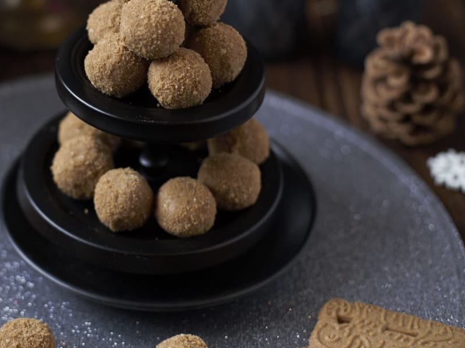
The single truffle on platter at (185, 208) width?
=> Approx. 0.029 m
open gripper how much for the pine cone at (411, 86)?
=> Approx. 0.057 m
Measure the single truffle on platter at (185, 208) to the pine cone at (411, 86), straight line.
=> Approx. 0.214 m
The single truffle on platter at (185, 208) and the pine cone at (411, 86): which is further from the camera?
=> The pine cone
